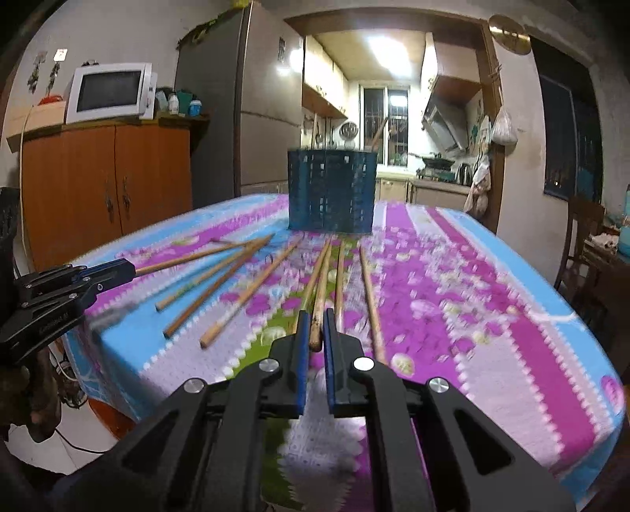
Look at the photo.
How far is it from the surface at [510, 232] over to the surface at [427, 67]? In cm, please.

185.2 centimeters

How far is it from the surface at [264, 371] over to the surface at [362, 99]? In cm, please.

401.9 centimeters

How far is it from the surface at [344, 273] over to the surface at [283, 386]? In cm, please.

19.1 centimeters

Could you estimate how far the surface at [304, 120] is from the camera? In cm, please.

270.1 centimeters

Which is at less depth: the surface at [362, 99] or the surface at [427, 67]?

The surface at [427, 67]

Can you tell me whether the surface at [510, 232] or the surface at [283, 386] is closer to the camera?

The surface at [283, 386]

